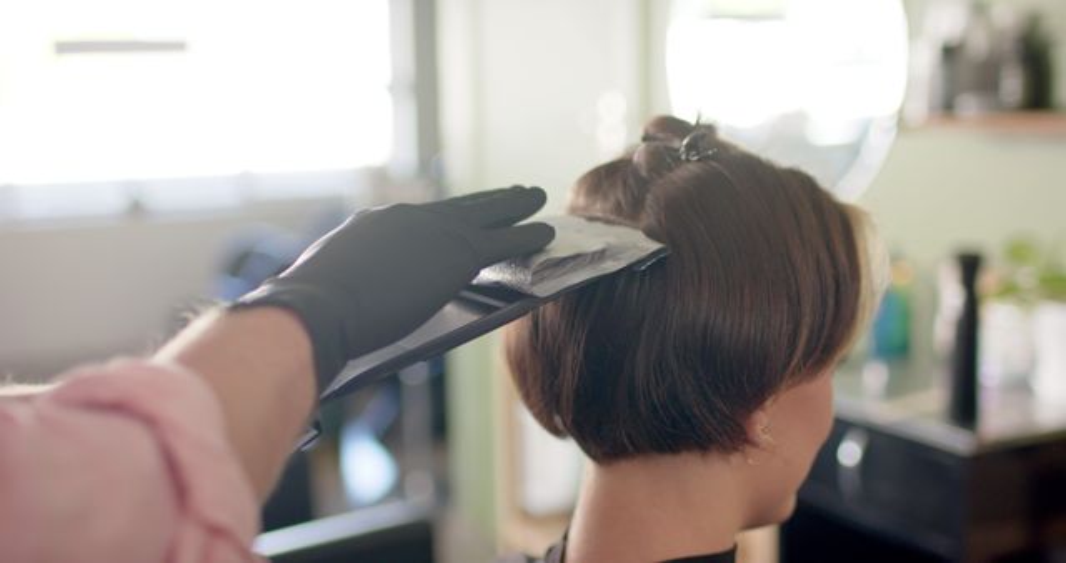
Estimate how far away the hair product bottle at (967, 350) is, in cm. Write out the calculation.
Endpoints: (969, 250), (963, 427)
True size ≈ 31.3 cm
Size in pixels = √((969 - 963)² + (427 - 250)²) = 177 px
Focal length ≈ 1170 px
Distance = focal length × true size / size in pixels = 1170 × 31.3 / 177 = 206.9 cm
